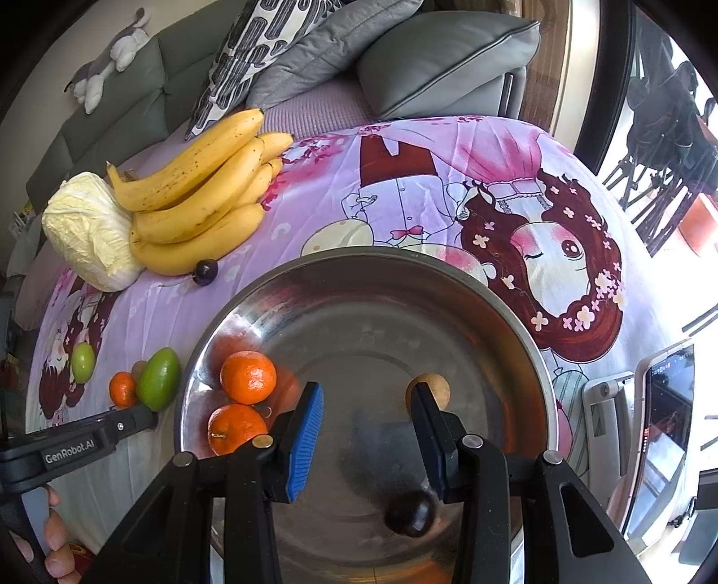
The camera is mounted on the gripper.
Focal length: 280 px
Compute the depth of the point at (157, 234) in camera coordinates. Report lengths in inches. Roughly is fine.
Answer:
8
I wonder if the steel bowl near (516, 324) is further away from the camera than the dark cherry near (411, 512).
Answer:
yes
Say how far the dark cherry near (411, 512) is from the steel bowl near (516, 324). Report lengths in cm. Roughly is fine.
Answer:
12
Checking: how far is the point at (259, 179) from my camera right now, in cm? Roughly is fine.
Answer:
25
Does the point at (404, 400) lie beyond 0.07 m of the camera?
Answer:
yes
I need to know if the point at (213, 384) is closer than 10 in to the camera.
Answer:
yes
